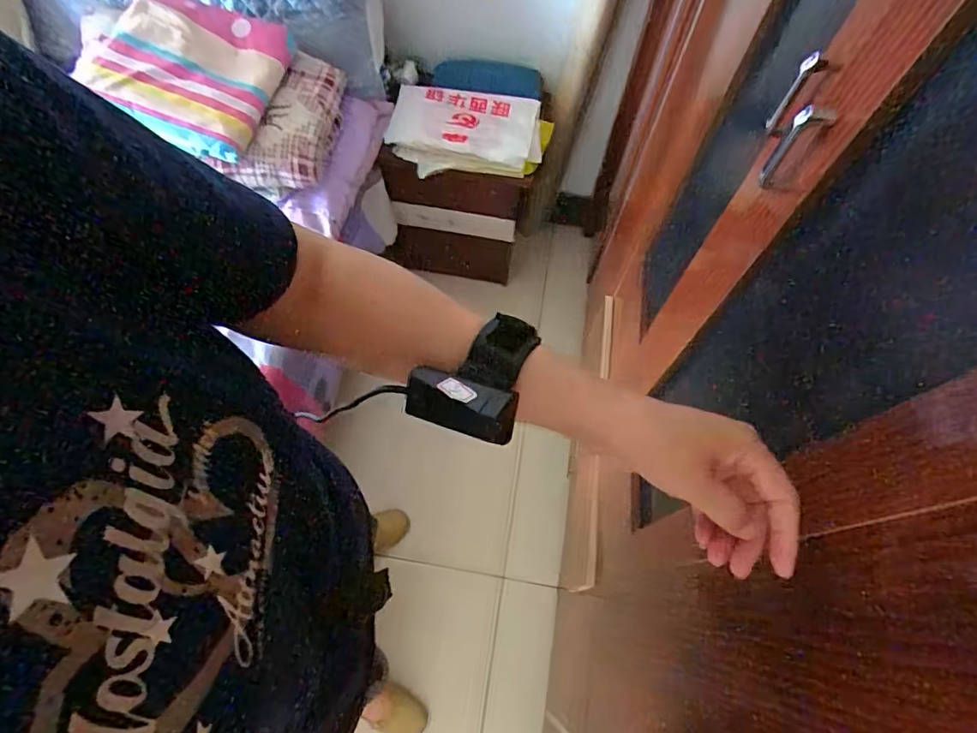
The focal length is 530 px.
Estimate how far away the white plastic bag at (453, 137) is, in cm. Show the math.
Edge pixels: (383, 135), (542, 145)
Actual size ≈ 35.7 cm
Size in the image = √((542 - 383)² + (145 - 135)²) = 159 px
Distance = focal length × actual size / size in the image = 530 × 35.7 / 159 = 119.0 cm
